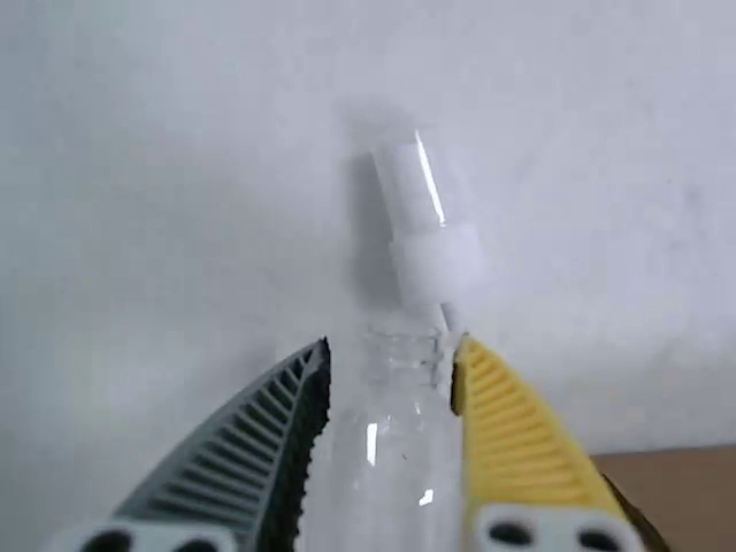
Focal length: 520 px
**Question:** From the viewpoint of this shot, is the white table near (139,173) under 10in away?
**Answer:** Yes

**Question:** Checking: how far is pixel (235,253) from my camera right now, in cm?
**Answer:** 13.8cm

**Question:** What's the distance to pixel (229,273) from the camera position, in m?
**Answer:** 0.139m

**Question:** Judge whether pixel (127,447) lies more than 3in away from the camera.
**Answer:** Yes

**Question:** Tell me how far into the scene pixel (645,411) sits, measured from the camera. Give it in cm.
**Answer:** 14.2cm

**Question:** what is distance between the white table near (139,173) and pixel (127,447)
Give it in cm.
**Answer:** 7.5cm

